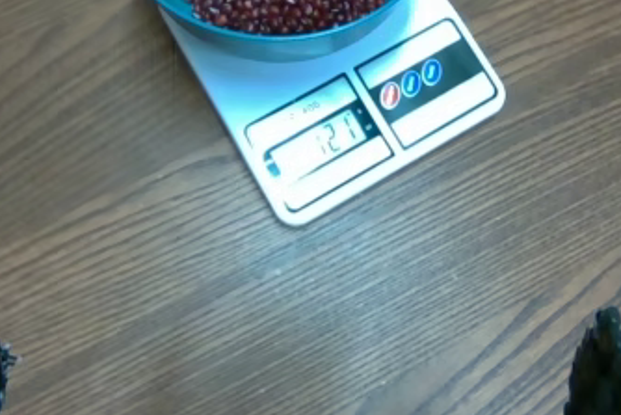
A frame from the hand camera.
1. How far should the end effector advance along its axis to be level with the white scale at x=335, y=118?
245 mm
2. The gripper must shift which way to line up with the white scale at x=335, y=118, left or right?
right
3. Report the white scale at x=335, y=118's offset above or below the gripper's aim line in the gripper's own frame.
down 69 mm
